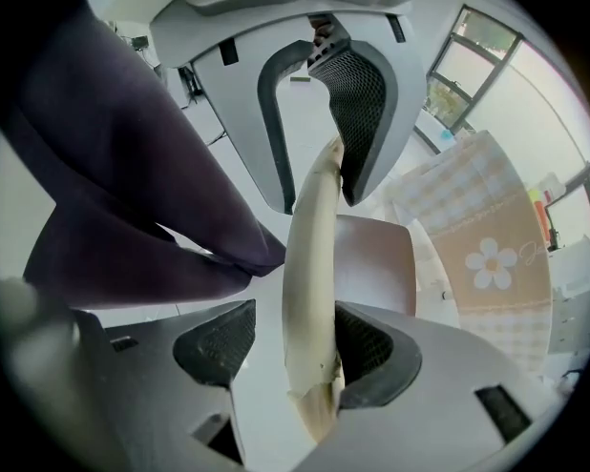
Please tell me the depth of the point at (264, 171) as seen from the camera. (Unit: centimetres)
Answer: 7.5 centimetres
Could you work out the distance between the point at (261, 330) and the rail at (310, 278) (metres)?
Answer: 0.752 metres
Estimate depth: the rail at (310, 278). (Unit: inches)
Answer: 3.1 inches
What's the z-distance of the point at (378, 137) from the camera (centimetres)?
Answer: 5.9 centimetres
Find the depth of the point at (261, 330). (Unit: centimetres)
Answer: 64.7 centimetres
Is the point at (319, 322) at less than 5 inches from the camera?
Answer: Yes
